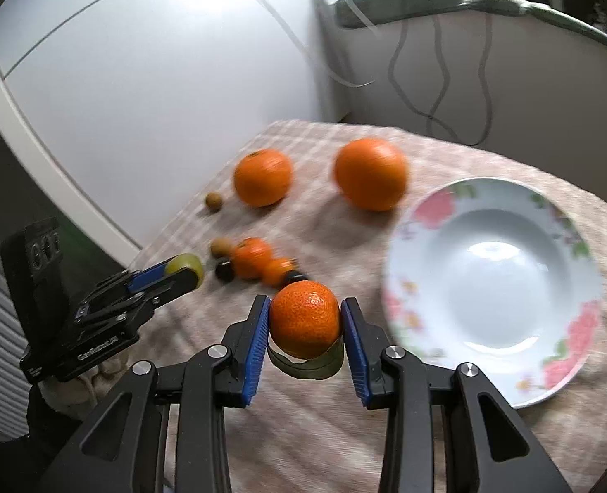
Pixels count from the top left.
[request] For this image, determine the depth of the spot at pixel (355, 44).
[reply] 0.448 metres
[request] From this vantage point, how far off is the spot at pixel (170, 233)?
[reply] 0.346 metres
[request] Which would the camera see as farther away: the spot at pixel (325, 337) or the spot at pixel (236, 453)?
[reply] the spot at pixel (236, 453)
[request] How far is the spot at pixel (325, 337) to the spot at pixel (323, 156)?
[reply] 0.270 metres
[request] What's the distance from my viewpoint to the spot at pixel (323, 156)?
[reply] 0.322 metres
